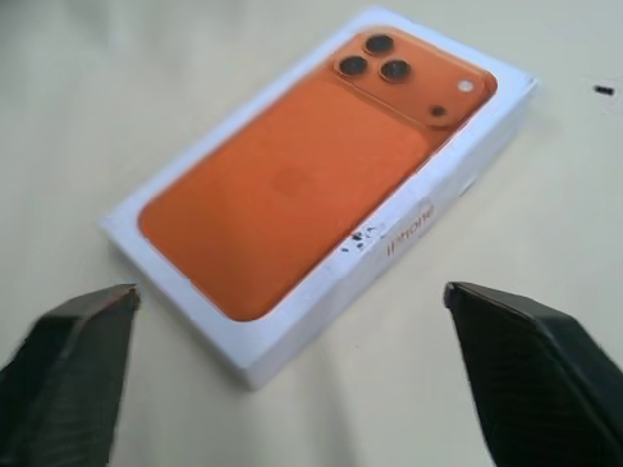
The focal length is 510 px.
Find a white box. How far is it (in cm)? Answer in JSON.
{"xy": [256, 347], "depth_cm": 17.0}
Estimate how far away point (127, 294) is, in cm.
9.7
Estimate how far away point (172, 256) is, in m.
0.19
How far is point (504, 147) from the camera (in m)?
0.23
